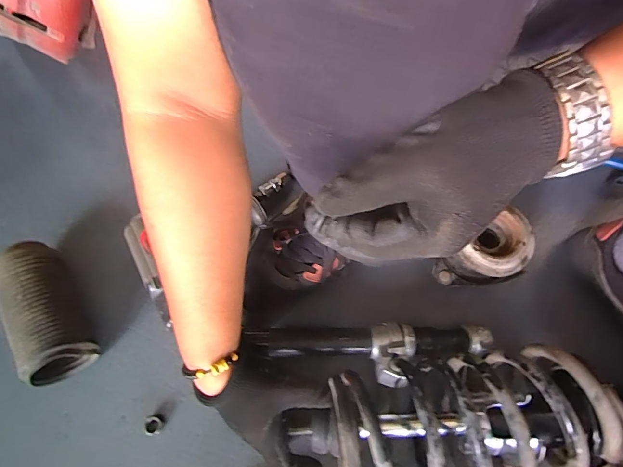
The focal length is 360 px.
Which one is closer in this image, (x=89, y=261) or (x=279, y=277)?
(x=279, y=277)

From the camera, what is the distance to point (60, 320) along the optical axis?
0.402m

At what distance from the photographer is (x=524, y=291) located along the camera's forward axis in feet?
1.623

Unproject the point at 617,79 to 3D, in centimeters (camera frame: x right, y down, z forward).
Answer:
(14.4, -7.2, 16.7)

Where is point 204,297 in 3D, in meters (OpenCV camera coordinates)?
(-0.092, 0.055, 0.305)

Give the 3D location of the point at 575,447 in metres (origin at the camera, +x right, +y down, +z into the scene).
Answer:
(0.229, 0.186, 0.309)

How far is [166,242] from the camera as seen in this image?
29.5 centimetres

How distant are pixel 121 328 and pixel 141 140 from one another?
0.943 feet

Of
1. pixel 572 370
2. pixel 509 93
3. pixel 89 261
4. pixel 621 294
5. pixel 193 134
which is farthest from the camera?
pixel 89 261

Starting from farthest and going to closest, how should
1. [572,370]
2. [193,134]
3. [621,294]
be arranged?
[621,294] > [572,370] > [193,134]

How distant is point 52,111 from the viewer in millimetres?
630

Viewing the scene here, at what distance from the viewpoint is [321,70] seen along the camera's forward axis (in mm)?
150

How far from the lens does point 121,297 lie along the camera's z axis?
18.48 inches

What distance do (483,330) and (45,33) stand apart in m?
0.587

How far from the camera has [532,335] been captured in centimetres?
47.8

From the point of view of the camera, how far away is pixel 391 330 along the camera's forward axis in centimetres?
41.5

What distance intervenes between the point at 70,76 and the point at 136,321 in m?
0.472

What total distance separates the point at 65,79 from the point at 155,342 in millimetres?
506

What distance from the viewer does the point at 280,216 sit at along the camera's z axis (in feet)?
1.509

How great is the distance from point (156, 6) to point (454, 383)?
37.3 cm

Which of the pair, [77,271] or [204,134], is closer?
[204,134]

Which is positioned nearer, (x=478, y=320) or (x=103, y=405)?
(x=103, y=405)

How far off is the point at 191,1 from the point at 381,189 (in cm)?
16.0
